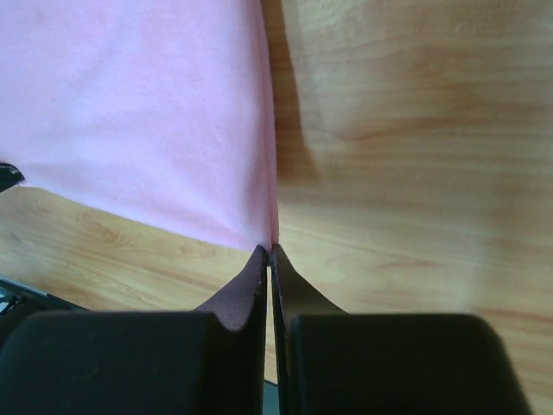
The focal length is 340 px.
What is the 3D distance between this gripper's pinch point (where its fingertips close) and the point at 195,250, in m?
0.093

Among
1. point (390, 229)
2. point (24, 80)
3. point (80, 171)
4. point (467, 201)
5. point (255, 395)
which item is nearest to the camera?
point (255, 395)

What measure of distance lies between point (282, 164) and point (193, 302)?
17.5cm

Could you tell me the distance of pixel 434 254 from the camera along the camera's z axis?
0.470 ft

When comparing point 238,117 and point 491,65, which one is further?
point 238,117

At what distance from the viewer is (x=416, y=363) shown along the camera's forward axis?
3.1 centimetres

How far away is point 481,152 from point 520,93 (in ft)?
0.068

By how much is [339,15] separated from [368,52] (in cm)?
1.5

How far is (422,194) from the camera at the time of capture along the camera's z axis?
129mm

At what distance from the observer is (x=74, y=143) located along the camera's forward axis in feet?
0.630

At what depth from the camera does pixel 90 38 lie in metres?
0.145

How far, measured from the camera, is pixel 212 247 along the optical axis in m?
0.216

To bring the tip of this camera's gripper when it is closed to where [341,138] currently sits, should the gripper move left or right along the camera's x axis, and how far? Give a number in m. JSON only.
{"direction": "right", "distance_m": 0.028}

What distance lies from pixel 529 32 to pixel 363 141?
0.056m

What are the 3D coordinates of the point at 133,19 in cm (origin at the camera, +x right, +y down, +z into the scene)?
(-5.5, -7.3, 13.0)

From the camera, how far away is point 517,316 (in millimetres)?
143

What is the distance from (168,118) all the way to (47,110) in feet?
0.292

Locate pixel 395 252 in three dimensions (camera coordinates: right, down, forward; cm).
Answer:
(5.6, 2.1, 15.2)

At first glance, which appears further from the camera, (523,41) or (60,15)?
(60,15)

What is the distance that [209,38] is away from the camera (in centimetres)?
11.9

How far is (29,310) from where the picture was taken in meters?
0.490

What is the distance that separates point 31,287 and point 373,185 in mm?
561

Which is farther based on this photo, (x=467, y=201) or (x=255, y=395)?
(x=467, y=201)

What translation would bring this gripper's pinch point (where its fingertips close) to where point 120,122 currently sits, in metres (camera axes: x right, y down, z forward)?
(-0.074, -0.062, 0.015)

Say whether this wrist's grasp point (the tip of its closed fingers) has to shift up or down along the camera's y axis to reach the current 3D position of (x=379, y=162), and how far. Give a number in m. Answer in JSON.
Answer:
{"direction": "up", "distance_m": 0.037}

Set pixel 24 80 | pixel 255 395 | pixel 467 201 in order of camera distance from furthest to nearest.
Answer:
pixel 24 80, pixel 467 201, pixel 255 395

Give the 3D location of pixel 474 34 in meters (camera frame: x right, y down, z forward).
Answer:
(0.057, -0.048, 0.092)
